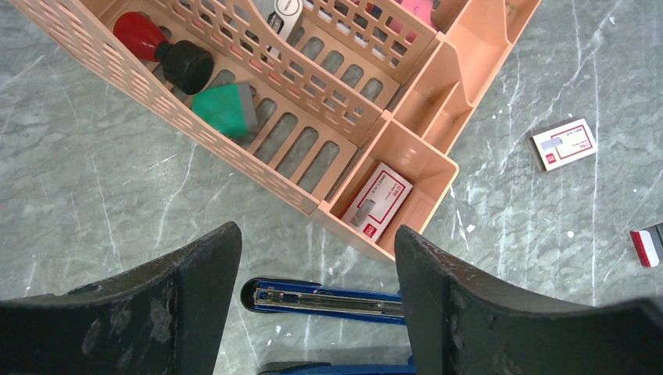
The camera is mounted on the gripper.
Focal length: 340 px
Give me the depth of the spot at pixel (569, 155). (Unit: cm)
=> That's 34.9 centimeters.
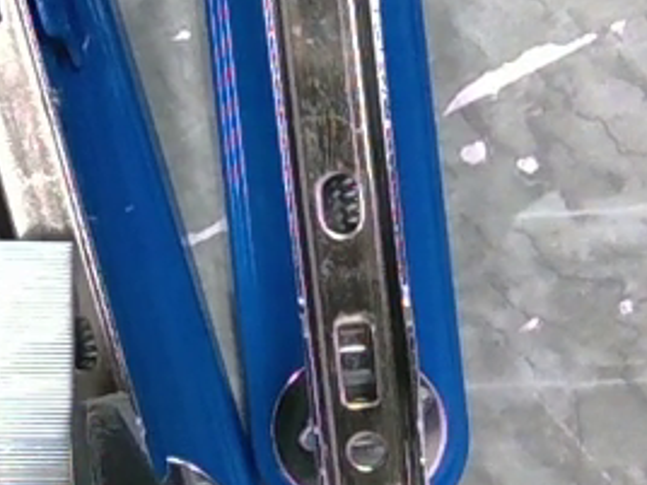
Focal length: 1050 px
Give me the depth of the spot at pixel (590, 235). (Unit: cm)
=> That's 18.7 centimeters.
